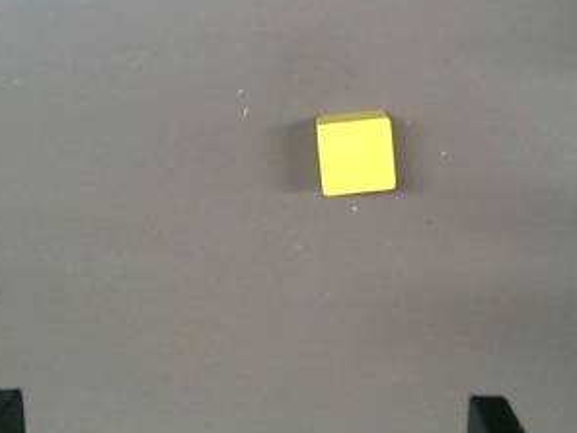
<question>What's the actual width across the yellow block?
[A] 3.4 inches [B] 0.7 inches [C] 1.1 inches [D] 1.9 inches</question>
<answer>D</answer>
